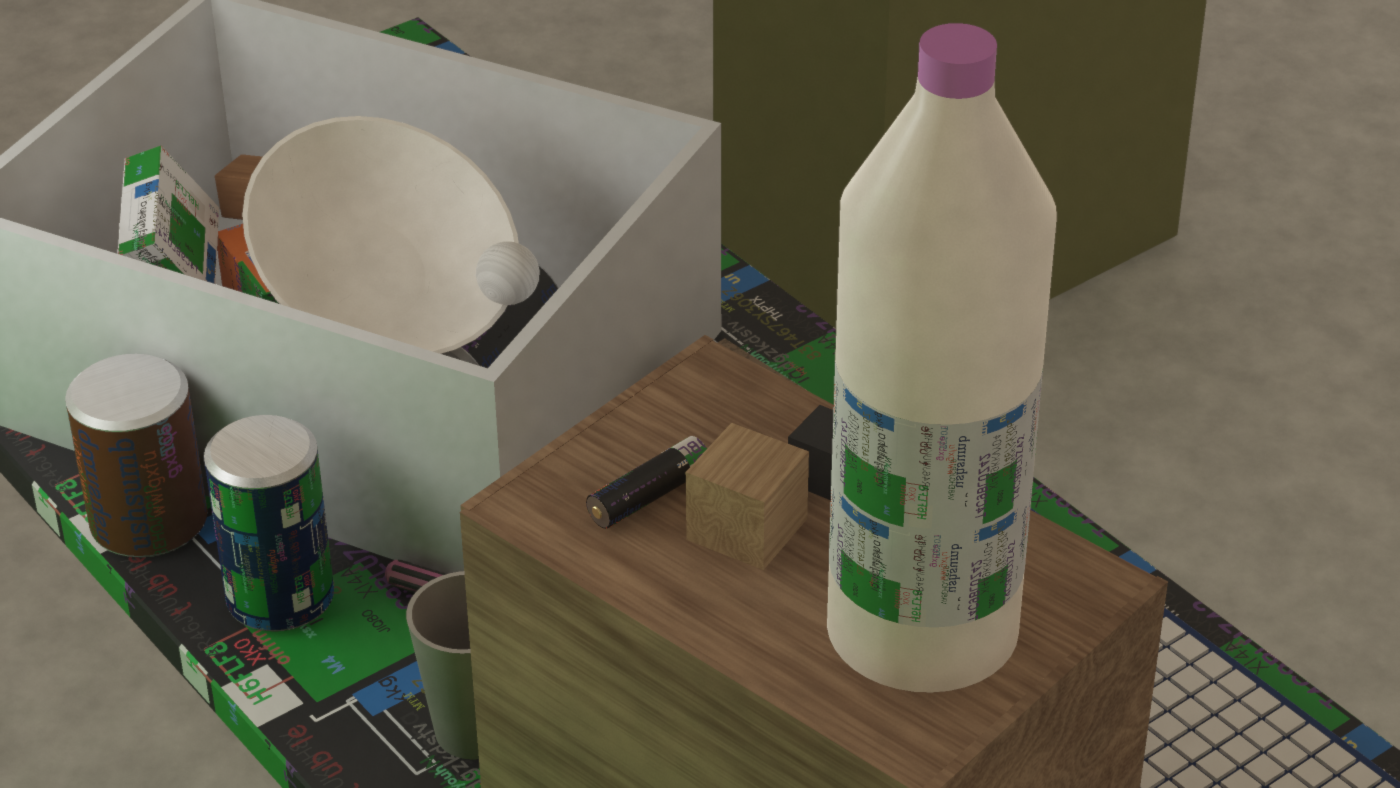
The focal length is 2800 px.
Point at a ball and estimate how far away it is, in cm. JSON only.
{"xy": [507, 273], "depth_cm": 173.2}
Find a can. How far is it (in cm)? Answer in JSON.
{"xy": [270, 522], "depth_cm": 163.5}
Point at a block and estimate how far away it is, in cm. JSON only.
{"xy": [747, 495], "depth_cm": 129.2}
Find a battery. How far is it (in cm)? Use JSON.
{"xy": [644, 483], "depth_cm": 133.8}
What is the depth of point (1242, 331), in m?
3.420
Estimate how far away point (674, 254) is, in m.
1.809
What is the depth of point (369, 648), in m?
1.683
